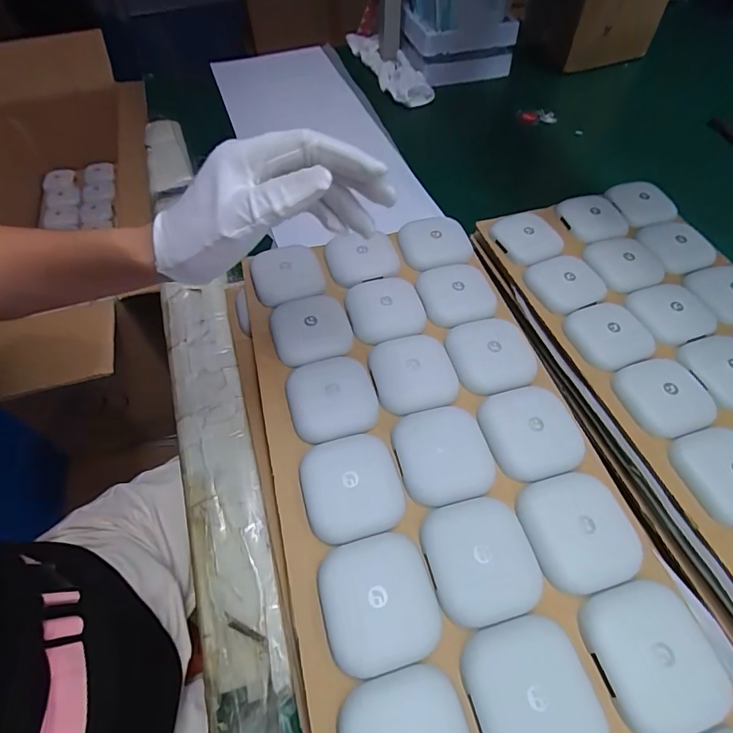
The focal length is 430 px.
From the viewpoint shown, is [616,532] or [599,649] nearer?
[599,649]

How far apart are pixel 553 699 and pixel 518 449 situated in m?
0.135

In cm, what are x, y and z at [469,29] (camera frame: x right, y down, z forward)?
(17.3, -56.8, 71.6)

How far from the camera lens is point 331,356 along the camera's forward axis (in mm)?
335

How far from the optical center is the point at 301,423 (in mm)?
304

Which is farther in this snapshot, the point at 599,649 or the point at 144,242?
the point at 144,242

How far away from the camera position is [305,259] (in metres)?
0.396

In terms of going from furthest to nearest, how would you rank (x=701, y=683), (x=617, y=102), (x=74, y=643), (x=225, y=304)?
(x=617, y=102) → (x=225, y=304) → (x=74, y=643) → (x=701, y=683)

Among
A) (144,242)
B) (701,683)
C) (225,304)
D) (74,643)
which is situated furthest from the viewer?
(225,304)

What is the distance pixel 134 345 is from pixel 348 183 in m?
0.507

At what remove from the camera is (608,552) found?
0.254 meters

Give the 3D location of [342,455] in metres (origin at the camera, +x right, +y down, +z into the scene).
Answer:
(-0.016, 0.061, 0.292)

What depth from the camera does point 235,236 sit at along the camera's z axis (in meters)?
0.242

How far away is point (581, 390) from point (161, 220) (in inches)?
13.60

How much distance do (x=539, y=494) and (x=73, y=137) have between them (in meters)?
1.105

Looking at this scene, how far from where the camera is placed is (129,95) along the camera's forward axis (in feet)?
2.776

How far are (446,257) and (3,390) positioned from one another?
0.473m

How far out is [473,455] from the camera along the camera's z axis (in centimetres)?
29.5

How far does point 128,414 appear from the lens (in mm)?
705

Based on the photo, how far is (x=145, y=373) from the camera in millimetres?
666

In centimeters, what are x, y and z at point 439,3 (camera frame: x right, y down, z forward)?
(12.1, -60.6, 70.9)

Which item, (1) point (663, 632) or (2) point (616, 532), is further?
(2) point (616, 532)

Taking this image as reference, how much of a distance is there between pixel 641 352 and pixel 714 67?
807 millimetres
